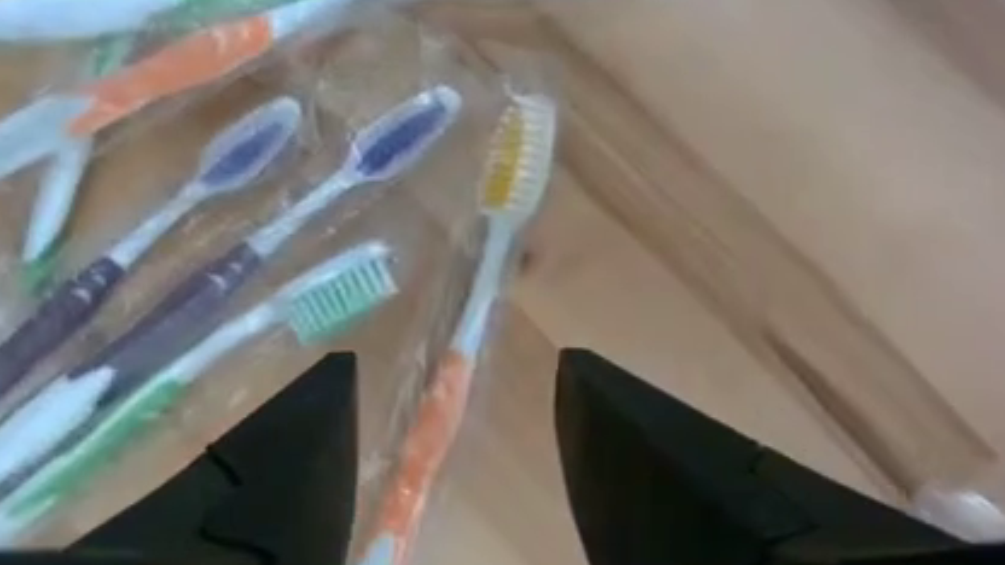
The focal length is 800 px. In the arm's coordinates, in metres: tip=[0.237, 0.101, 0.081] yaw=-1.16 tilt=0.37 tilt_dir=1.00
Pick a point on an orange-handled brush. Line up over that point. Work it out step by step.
Orange-handled brush: at (440, 397)
Spot straight below the gripper: (520, 317)
Offset right in the image ~ -0.020 m
Offset up in the image ~ -0.020 m
Image right, in the arm's axes = (cos(yaw), sin(yaw)) = (cos(-1.16), sin(-1.16)) = (0.399, -0.917)
Image up, in the arm's axes = (-sin(yaw), cos(yaw)) = (0.917, 0.399)
Move = offset right * image right + offset up * image up = -0.020 * (0.399, -0.917) + (-0.020) * (0.917, 0.399) = (-0.026, 0.010) m
New position = tip + move = (0.237, 0.101) + (-0.026, 0.010) = (0.211, 0.111) m
Length of the move = sqrt((-0.026)**2 + 0.010**2) = 0.028 m
Lined up before moving (within 0.02 m)? 0.028 >= 0.02, so no
